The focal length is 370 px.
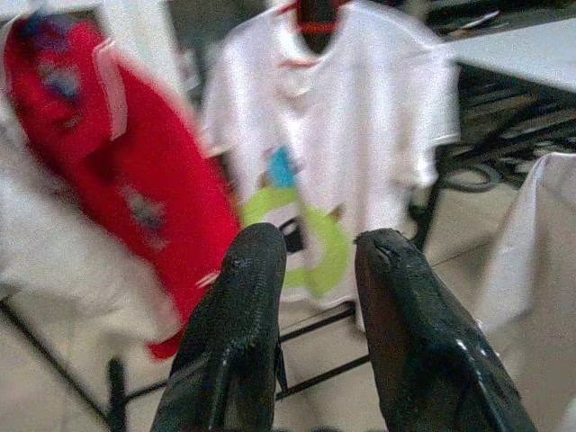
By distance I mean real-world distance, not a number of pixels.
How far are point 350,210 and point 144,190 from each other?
32.1cm

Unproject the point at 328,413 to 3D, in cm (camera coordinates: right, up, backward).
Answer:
(7.9, -44.2, -80.5)

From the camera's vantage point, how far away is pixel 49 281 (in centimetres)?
36.1

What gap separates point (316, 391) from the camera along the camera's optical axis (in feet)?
2.758

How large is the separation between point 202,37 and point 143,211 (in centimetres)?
58.8

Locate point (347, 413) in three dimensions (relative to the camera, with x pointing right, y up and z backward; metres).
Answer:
(0.123, -0.441, -0.804)

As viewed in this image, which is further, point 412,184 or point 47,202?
point 412,184

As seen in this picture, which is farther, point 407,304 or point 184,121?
point 184,121

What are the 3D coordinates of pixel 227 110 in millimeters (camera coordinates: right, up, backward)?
(-97, 156, -545)

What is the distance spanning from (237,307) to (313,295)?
26.79 inches

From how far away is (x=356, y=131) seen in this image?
0.512 m

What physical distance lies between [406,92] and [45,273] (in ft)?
1.484

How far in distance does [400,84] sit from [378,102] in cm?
3.6

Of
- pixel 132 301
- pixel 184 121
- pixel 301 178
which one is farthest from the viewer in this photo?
pixel 301 178

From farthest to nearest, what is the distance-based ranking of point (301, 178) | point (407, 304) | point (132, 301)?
1. point (301, 178)
2. point (132, 301)
3. point (407, 304)

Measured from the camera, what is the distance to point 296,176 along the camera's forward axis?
1.891 ft

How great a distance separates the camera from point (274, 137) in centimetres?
55.3

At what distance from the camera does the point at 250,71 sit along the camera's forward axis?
51.2cm

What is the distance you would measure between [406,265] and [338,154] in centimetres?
47.8

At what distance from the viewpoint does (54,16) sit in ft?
1.196

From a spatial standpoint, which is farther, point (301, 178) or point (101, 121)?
point (301, 178)

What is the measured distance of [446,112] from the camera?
463 mm

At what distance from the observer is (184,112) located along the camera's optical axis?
335 mm
